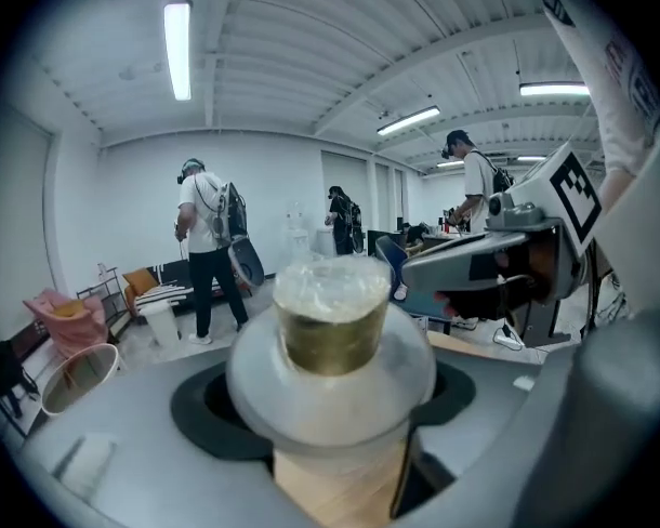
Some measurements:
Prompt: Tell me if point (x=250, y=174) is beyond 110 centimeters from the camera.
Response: yes

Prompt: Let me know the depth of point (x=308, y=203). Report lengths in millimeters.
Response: about 3317 millimeters

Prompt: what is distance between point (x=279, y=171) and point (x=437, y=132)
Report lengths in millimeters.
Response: about 3559 millimeters

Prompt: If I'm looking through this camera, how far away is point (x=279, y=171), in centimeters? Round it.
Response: about 284 centimeters

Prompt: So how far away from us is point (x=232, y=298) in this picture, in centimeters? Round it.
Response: about 138 centimeters

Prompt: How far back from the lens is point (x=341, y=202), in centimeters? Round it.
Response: about 277 centimeters

